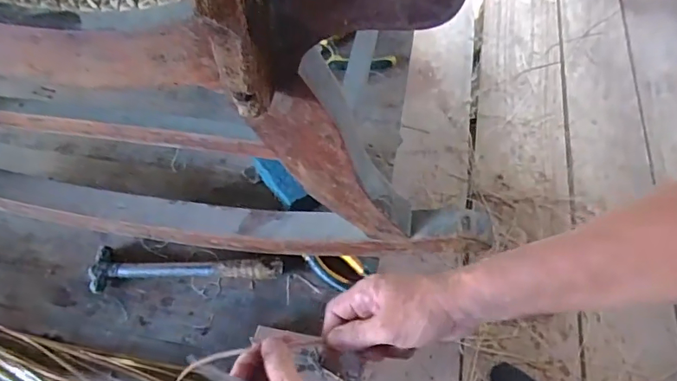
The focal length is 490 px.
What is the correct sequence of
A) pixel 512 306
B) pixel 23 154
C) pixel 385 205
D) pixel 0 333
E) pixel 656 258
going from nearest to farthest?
1. pixel 656 258
2. pixel 512 306
3. pixel 385 205
4. pixel 0 333
5. pixel 23 154

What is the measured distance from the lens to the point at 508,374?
118.7cm

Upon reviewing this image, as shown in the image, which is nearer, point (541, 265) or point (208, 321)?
point (541, 265)

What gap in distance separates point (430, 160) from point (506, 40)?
621mm

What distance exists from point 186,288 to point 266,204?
157 millimetres

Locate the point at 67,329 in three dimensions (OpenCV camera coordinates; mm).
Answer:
(-320, 164, 578)

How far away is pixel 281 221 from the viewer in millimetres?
596

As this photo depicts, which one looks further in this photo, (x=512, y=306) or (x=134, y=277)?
(x=134, y=277)

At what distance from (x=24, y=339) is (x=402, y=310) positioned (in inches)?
17.74

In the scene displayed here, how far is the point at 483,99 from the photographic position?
164.2 cm

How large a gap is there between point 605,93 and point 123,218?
1566mm

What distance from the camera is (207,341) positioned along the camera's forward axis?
0.577 m

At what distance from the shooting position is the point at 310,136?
0.416 meters

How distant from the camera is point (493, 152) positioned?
152.6 cm

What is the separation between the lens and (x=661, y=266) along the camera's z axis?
35.4cm

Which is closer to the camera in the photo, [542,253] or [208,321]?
[542,253]

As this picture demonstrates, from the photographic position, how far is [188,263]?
23.96 inches

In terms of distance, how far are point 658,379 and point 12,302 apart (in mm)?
1350

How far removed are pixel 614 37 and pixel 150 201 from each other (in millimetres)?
1773

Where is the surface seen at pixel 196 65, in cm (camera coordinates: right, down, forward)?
(-10.7, -9.4, 36.9)

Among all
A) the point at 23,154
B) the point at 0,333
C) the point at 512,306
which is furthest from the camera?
the point at 23,154

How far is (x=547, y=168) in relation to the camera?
1.498 m

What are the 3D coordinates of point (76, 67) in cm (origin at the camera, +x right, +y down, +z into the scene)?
(-21.4, -10.1, 39.9)
